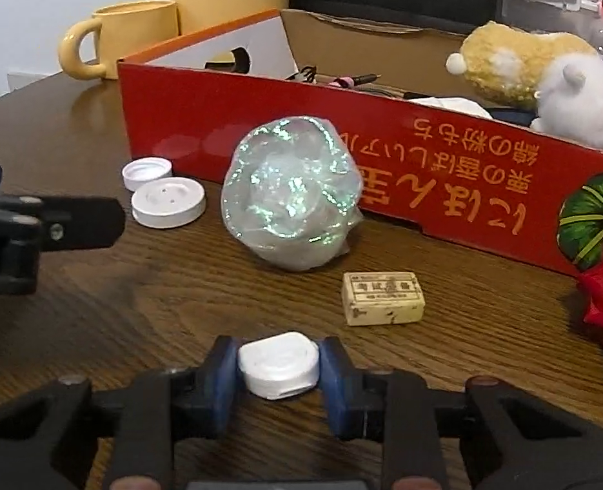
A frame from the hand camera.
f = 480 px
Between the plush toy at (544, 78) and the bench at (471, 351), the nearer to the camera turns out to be the bench.
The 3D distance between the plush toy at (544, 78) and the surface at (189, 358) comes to 23.3 cm.
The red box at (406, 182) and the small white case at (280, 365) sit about 13.0 cm from each other.
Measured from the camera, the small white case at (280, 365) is 13.1 cm away.
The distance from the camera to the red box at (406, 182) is 22.9 cm.
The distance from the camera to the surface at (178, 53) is 30.5 cm.
